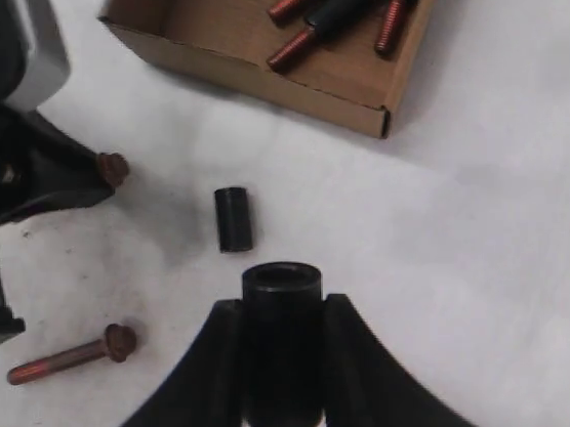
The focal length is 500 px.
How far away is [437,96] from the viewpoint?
26.6 centimetres

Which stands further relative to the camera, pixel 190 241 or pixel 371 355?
pixel 190 241

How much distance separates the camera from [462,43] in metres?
0.266

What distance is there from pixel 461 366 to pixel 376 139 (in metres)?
0.120

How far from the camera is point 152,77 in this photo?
29.1cm

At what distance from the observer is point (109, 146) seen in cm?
29.1

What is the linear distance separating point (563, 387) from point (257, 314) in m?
0.203

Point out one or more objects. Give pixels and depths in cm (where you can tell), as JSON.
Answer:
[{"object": "cardboard box", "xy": [254, 60]}, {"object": "loose sleeve", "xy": [233, 219], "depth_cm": 25.9}]

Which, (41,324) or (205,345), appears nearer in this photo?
(205,345)

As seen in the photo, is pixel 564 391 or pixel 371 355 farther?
pixel 564 391

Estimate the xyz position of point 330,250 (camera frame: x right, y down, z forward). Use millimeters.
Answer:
(24, 19, 266)

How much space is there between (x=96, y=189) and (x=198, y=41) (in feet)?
0.341

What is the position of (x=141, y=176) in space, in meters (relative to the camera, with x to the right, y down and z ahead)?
(-0.082, -0.021, 0.286)

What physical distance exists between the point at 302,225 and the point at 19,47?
0.165 m

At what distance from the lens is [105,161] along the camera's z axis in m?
0.257

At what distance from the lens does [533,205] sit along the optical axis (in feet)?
0.833

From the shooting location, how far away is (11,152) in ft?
0.648

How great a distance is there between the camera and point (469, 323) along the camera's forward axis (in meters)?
0.253
